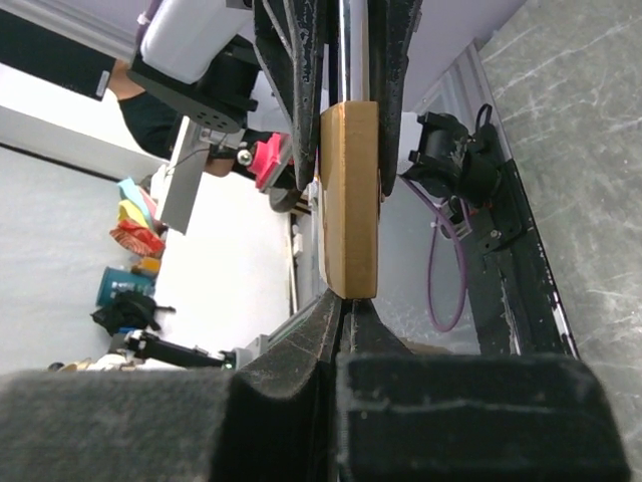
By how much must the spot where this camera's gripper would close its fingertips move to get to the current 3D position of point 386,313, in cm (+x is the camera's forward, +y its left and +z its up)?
(57.7, -10.1, -10.4)

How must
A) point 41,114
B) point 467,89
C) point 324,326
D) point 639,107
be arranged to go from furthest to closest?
point 41,114, point 467,89, point 639,107, point 324,326

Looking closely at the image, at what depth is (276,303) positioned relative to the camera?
3.01 m

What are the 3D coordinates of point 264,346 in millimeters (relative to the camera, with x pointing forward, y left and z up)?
(1113, 139, -265)

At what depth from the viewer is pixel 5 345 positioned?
8.129 feet

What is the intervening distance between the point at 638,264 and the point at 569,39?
12.82 inches

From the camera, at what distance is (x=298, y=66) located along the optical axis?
128mm

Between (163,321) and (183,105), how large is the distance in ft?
7.66

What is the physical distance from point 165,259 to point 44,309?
68.6 centimetres

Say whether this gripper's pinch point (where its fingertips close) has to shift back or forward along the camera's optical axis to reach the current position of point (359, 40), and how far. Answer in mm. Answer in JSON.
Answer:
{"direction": "back", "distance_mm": 34}

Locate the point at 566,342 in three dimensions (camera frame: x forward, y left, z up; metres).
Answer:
(0.425, -0.253, -0.106)

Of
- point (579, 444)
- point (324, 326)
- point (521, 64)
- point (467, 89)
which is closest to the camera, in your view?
point (579, 444)

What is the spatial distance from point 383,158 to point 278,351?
6.8 centimetres

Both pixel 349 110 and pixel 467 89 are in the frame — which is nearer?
pixel 349 110

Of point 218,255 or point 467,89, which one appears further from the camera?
point 218,255

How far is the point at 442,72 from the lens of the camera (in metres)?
0.78

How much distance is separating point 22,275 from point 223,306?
112.9 centimetres

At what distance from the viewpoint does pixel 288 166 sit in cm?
154.7

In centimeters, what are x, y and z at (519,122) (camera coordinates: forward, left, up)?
(57.6, -27.5, 16.5)

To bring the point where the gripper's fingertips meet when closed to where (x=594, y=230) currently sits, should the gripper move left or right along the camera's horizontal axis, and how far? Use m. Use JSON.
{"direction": "right", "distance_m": 0.279}

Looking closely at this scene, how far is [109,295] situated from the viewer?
2.71 meters

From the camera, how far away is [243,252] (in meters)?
3.09

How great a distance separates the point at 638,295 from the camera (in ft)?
1.22

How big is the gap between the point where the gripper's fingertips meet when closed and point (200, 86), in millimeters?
389

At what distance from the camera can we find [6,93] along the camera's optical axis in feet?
9.49

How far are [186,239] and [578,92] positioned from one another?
2.73 metres
